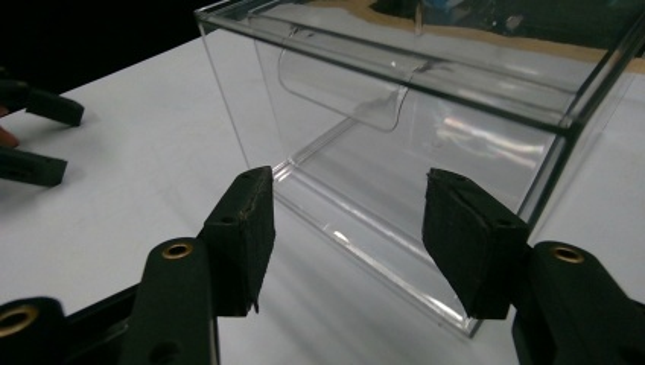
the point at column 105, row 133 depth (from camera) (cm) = 30
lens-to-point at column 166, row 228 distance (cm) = 21
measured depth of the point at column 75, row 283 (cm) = 19
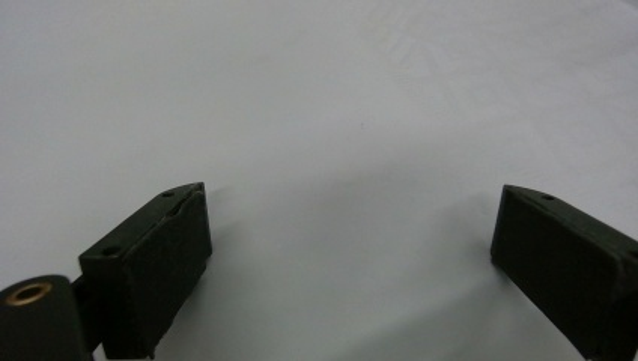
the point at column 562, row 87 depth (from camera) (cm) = 13
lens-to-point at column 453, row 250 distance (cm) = 10
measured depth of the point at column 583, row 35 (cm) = 15
